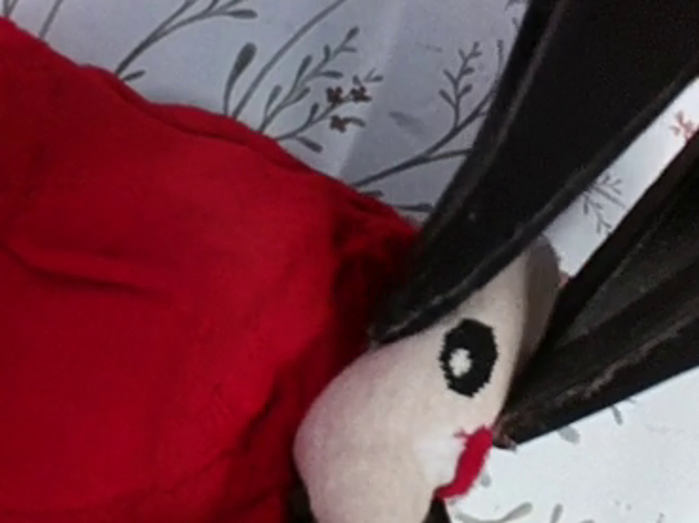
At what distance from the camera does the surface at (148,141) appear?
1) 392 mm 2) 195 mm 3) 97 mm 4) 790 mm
3
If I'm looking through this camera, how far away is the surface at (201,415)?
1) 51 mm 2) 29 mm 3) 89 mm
3
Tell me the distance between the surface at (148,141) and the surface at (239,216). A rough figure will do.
19 mm
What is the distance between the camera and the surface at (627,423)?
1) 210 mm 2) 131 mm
2
